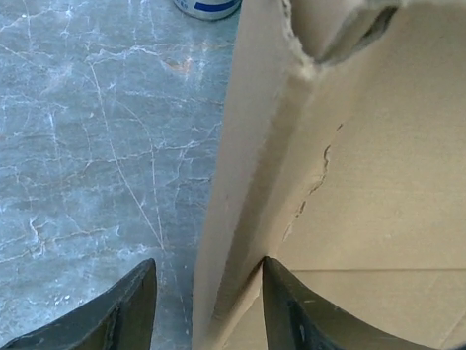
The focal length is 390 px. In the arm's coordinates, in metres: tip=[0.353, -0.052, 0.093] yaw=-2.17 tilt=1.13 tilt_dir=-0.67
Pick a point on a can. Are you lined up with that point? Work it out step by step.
Can: pixel (206, 1)
Where the gripper would land if lowered straight down: (192, 285)
Gap right in the picture ≈ 0.006 m
Gap up in the picture ≈ 0.179 m
Picture right, in the arm's axes = (cos(yaw), sin(yaw)) = (cos(-2.17), sin(-2.17)) = (-0.564, -0.826)
Picture up, in the arm's axes = (-sin(yaw), cos(yaw)) = (0.826, -0.564)
Move = gap right × picture right + gap up × picture up = 0.006 × (-0.564, -0.826) + 0.179 × (0.826, -0.564) = (0.144, -0.106) m
Target = tip + move = (0.353, -0.052) + (0.144, -0.106) = (0.497, -0.158) m
Length of the move = √(0.144² + (-0.106)²) = 0.179 m
Lined up (within 0.02 m)? 0.179 ≥ 0.02, so no
